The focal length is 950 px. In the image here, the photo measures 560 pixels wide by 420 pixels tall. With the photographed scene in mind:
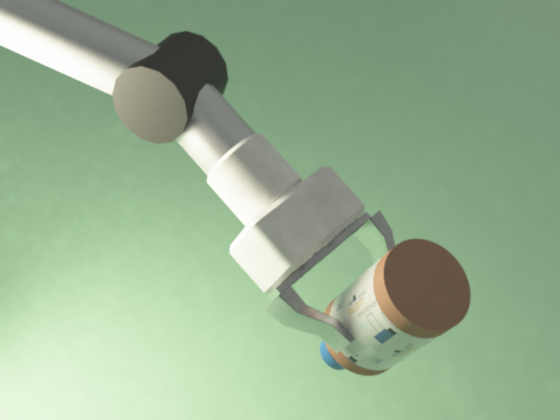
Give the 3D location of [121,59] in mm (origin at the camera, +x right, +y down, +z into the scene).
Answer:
(-115, -109, 684)

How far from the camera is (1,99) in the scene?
135.7 cm

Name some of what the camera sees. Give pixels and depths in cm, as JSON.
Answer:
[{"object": "bottle", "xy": [398, 306], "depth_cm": 61.1}]

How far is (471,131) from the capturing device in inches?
56.42

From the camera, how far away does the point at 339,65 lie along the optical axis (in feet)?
5.095

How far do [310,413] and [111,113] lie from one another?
1.960 feet

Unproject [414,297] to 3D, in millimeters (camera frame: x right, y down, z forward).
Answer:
(88, 57, 619)

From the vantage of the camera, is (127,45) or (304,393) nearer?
(127,45)

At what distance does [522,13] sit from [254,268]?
129.0 cm

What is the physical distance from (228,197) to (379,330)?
14.6 cm

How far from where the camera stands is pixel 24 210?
1.162 meters

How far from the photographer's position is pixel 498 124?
145.7 centimetres

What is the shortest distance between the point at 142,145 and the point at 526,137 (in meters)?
0.579

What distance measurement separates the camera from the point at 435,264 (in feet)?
2.094

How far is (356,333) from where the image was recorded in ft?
2.150

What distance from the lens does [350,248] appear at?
1.174 meters

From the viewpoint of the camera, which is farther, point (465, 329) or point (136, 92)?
point (465, 329)

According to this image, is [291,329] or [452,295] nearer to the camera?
[452,295]
